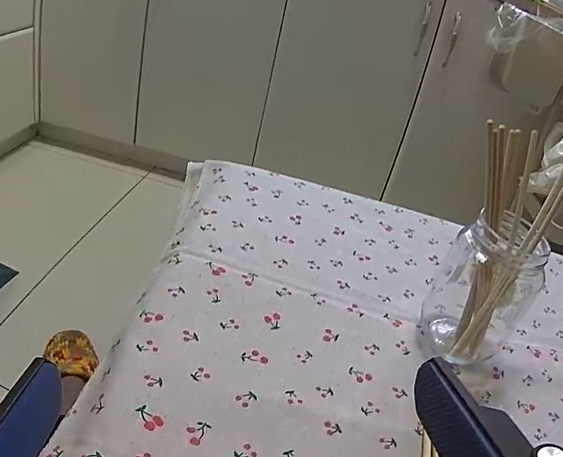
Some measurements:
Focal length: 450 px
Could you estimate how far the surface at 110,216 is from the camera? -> Somewhere near 110.7 cm.
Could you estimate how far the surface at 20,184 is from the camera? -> Somewhere near 112.7 cm.
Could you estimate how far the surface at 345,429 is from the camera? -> Somewhere near 27.2 cm.
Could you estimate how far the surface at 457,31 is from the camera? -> Somewhere near 94.4 cm.
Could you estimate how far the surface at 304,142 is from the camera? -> Somewhere near 119.5 cm.
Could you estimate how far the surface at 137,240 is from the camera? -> Somewhere near 105.9 cm.
